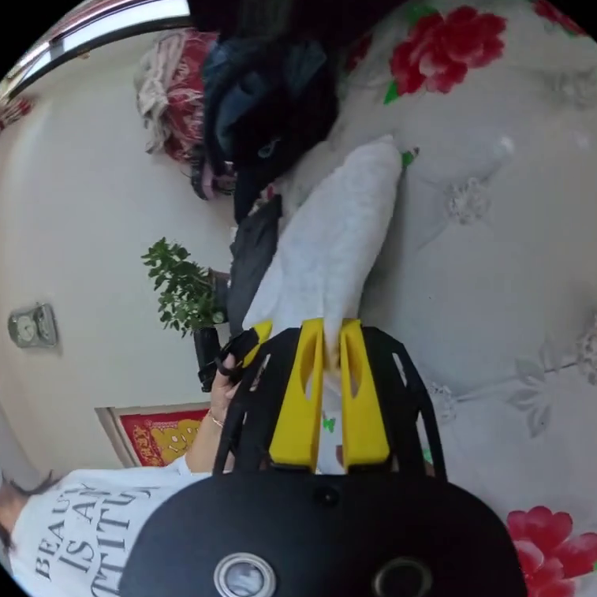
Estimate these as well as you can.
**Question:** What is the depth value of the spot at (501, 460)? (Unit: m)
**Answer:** Approximately 0.078 m

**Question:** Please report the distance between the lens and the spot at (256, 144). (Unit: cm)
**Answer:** Approximately 43.7 cm

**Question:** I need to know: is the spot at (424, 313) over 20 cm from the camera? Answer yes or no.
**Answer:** No

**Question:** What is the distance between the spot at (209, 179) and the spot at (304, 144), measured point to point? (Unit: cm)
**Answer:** Approximately 79.4 cm

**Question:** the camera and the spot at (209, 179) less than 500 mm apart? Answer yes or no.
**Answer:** No

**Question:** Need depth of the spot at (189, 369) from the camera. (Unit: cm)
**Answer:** Approximately 125.8 cm

